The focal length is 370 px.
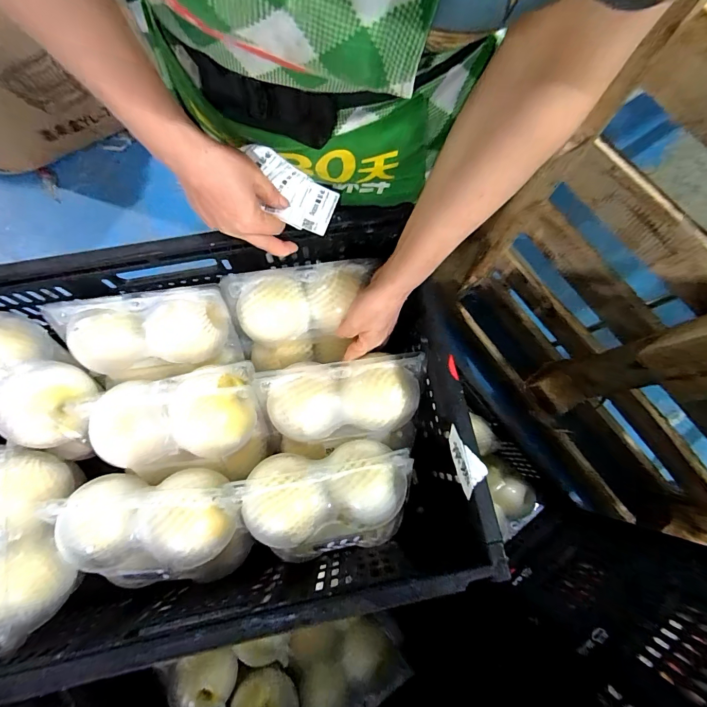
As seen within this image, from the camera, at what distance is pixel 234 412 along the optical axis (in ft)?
1.43

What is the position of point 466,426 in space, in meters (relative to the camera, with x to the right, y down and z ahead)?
(0.111, 0.072, 0.370)

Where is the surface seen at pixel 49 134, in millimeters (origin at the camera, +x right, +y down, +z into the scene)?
(-948, -683, 1169)

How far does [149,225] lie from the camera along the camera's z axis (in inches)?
48.08

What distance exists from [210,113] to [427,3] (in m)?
0.27

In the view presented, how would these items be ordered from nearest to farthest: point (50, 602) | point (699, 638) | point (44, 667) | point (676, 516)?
point (44, 667), point (50, 602), point (699, 638), point (676, 516)

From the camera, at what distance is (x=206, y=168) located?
1.032 feet

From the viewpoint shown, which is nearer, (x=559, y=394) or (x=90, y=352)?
(x=90, y=352)

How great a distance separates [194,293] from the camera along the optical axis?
1.474 ft

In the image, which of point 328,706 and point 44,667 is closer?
point 44,667

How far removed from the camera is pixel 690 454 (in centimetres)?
89.1

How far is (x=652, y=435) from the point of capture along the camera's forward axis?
971 millimetres

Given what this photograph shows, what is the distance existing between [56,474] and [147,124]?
380mm

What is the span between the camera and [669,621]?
0.48 meters

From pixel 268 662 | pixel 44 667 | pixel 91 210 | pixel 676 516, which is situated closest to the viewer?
pixel 44 667

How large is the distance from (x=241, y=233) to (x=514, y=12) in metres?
0.28

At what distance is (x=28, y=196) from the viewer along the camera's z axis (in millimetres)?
1236

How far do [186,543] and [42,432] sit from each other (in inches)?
7.78

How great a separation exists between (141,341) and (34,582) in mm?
261

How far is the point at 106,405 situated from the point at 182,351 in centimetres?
10.0

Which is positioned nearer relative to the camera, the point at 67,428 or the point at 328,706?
the point at 67,428

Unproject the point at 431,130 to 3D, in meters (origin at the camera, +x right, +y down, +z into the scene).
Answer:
(0.072, -0.203, 0.342)

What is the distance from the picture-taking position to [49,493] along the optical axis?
0.41 meters
